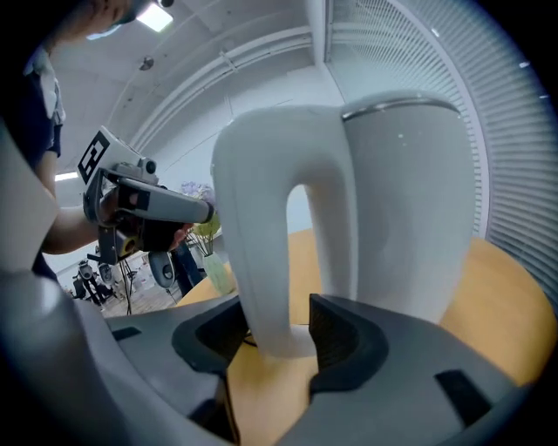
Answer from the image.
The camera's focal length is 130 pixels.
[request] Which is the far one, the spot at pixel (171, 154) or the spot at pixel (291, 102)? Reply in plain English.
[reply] the spot at pixel (171, 154)
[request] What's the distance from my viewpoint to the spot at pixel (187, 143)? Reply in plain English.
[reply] About 1.59 metres from the camera.
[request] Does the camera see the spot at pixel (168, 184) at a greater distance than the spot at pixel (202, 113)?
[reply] Yes.
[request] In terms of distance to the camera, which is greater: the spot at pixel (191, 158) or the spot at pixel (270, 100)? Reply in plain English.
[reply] The spot at pixel (191, 158), I'd say.
